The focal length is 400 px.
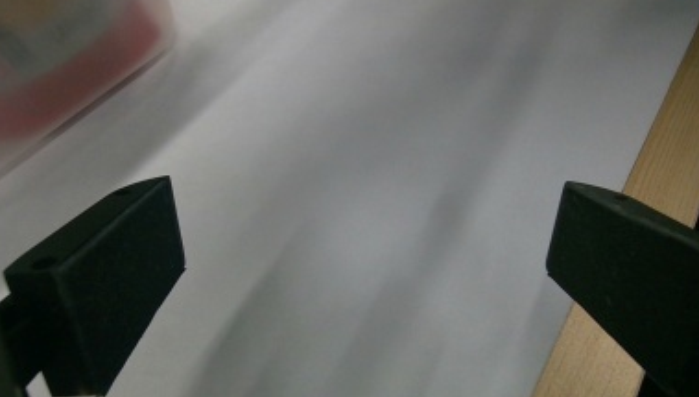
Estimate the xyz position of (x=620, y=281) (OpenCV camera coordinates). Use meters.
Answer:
(0.050, 0.015, 0.074)

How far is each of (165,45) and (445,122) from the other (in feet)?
0.418

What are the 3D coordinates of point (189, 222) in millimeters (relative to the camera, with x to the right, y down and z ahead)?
(-57, 8, 139)

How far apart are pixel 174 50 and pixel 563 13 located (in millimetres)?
186

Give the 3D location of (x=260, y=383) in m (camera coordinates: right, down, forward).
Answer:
(-0.026, 0.053, 0.114)

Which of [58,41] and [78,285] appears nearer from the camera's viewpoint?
[78,285]

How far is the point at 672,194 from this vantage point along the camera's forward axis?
6.35 inches

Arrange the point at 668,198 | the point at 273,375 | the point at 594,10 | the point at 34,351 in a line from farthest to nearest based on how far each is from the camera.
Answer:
the point at 594,10, the point at 668,198, the point at 273,375, the point at 34,351

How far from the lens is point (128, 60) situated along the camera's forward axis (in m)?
0.163

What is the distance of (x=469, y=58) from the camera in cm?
18.1

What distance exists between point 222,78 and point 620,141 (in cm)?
16.5

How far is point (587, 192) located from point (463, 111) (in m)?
0.090

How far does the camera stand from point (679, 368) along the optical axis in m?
0.063

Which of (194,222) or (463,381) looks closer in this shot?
(463,381)

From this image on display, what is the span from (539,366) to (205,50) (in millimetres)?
180

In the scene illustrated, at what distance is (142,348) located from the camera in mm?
118

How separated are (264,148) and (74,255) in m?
0.097

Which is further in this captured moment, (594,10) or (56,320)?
(594,10)

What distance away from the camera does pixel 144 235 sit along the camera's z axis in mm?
81

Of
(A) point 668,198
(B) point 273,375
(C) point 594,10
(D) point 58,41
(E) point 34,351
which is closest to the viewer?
(E) point 34,351

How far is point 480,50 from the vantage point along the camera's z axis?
0.183m

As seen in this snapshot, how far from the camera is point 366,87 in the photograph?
171mm

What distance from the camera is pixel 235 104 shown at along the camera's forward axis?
6.54 inches
